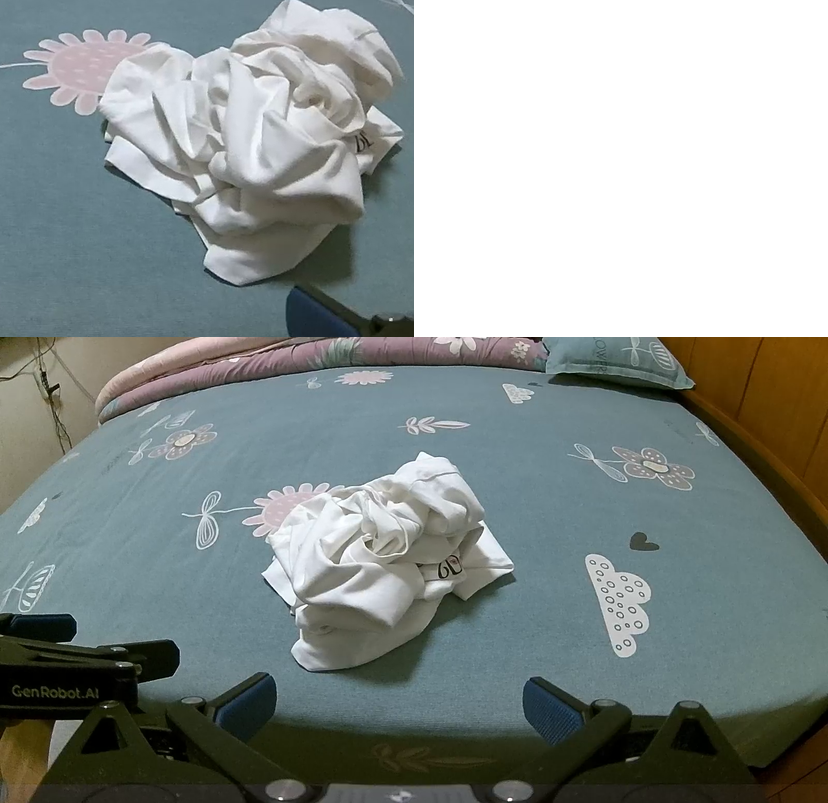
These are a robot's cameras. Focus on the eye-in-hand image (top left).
[request] Would you say the white garment at (255, 138) sits under 9 in away from the camera? Format: JSON
[reply] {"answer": false}
[request] distance pixel (174, 143) and pixel (236, 66)
(in inches) Format: JSON
[reply] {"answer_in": 2.8}
[request] Say how far the white garment at (255, 138) is from pixel (174, 269). (in inches) Format: JSON
[reply] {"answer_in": 4.0}
[request] please estimate depth for pixel (233, 85)
(in inches) Format: JSON
[reply] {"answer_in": 12.6}
[request] What's the camera's distance to pixel (23, 92)? (in inches) Format: JSON
[reply] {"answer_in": 16.1}
[request] Estimate the distance that separates pixel (149, 260) and pixel (46, 262). (in inches) Format: JSON
[reply] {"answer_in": 2.7}
